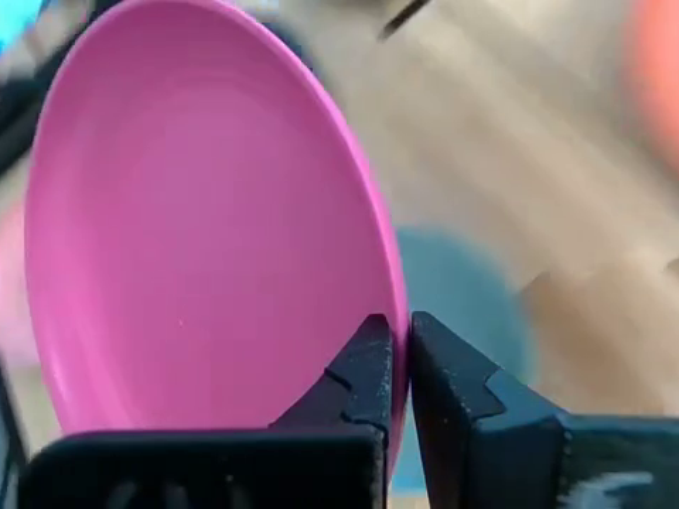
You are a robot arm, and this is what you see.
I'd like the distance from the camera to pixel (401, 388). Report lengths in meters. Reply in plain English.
Pixel (401, 388) is at a depth of 0.094 m.
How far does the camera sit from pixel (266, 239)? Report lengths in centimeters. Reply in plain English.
From the lens, pixel (266, 239) is about 14.6 cm away.
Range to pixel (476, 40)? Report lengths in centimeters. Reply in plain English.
The estimated depth of pixel (476, 40) from the camera is 38.3 cm.
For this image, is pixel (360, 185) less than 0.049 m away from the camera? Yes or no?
No
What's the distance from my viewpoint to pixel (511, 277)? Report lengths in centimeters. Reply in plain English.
Along the camera's viewing axis, pixel (511, 277) is 33.0 cm out.
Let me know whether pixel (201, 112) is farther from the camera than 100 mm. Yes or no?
Yes
